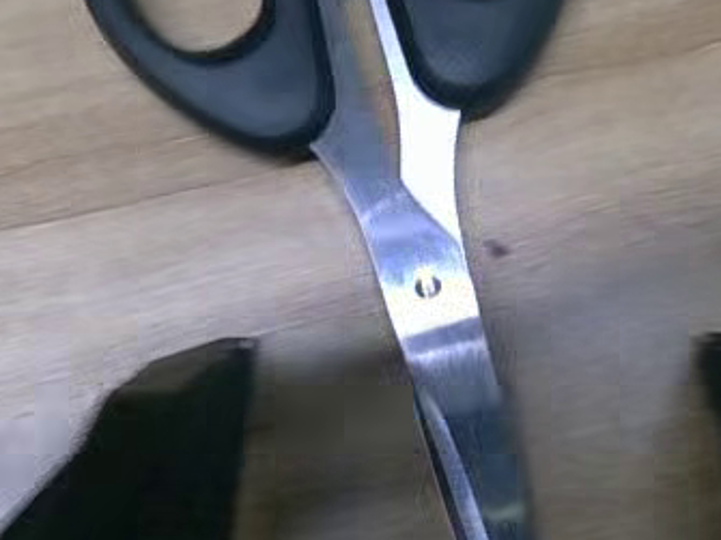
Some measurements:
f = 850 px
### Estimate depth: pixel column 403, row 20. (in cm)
10.8 cm

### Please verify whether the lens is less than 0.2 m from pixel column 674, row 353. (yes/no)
Yes

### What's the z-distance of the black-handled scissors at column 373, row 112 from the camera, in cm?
10.9 cm

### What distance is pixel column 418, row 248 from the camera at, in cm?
10.6 cm

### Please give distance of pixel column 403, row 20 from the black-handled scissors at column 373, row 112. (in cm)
1.2 cm

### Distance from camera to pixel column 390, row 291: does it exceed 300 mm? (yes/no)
No

